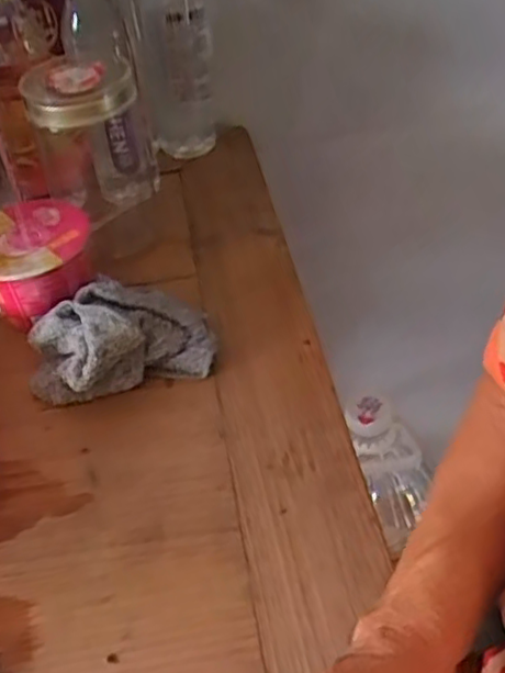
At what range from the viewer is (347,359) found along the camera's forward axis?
1083mm

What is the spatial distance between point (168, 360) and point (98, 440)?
0.07m

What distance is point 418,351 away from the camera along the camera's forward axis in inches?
44.80

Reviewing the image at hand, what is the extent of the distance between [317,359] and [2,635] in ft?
0.89

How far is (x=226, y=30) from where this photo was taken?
71.3 centimetres

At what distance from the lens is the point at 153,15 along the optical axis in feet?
2.19

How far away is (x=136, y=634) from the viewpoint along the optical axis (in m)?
0.40

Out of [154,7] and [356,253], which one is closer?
[154,7]

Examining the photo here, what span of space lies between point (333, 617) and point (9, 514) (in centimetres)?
20.6

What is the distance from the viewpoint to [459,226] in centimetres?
108.1

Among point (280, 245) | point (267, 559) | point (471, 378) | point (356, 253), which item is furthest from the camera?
point (471, 378)

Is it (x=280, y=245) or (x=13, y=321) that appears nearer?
(x=13, y=321)

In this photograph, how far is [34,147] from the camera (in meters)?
0.67

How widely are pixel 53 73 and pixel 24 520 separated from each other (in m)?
0.33

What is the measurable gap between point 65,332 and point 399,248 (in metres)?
0.65

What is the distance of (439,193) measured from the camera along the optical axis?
103.7 cm

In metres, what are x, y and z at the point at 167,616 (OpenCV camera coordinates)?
(-0.047, 0.153, 0.401)

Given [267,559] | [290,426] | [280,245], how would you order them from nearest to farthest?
[267,559]
[290,426]
[280,245]

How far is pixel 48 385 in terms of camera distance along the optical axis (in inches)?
20.00

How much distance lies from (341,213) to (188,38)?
0.33 metres

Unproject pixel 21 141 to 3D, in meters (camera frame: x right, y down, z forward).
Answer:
(-0.210, -0.178, 0.649)

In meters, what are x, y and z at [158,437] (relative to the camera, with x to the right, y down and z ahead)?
(-0.063, 0.068, 0.490)

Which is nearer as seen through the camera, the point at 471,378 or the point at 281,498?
the point at 281,498
